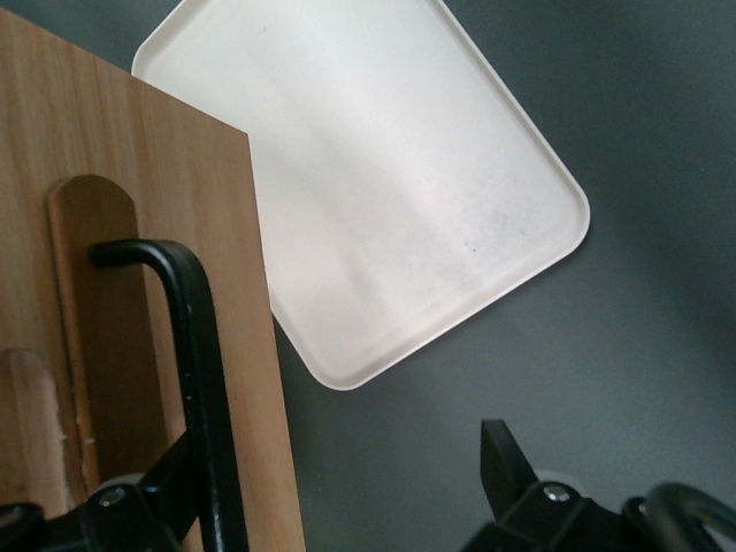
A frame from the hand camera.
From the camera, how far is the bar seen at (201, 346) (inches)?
4.8
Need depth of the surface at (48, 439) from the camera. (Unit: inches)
4.7
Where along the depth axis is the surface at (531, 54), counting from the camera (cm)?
33.9
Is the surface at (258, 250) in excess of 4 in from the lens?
Yes
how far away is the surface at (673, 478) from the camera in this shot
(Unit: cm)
33.5
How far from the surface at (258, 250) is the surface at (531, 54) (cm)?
26.5
